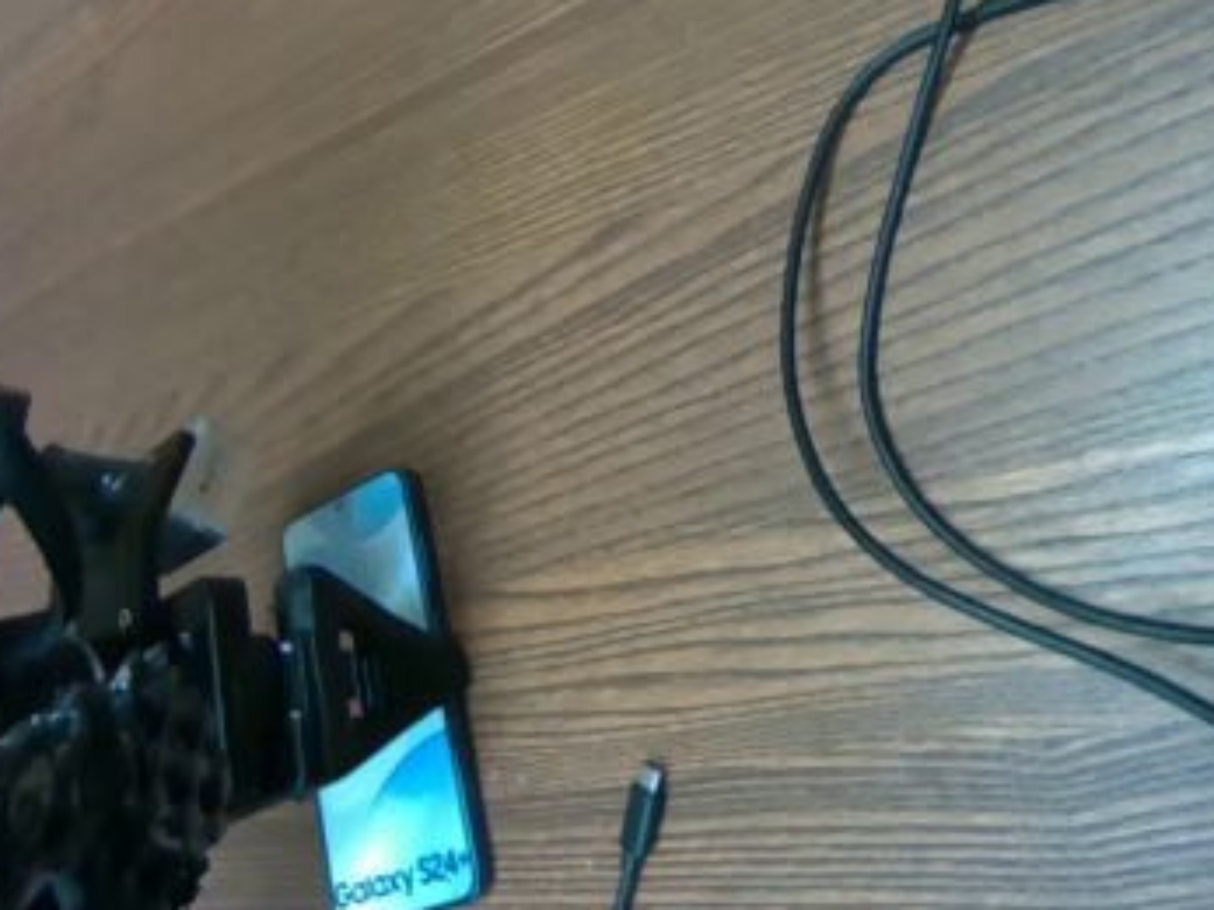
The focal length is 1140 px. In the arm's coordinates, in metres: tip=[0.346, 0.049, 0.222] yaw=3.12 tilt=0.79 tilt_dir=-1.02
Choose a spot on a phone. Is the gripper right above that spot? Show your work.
Phone: at (404, 810)
Spot straight below the gripper: (1207, 610)
Offset right in the picture ≈ -0.274 m
Offset up in the picture ≈ -0.078 m
Picture right, in the arm's axes = (cos(yaw), sin(yaw)) = (cos(3.12), sin(3.12)) = (-1.000, 0.022)
Picture up, in the arm's axes = (-sin(yaw), cos(yaw)) = (-0.022, -1.000)
Move = offset right * picture right + offset up * picture up = -0.274 * (-1.000, 0.022) + (-0.078) * (-0.022, -1.000) = (0.276, 0.072) m
Target = tip + move = (0.346, 0.049) + (0.276, 0.072) = (0.622, 0.121) m
Length of the move = sqrt(0.276^2 + 0.072^2) = 0.285 m
Lined up (within 0.02 m)? 0.285 >= 0.02, so no
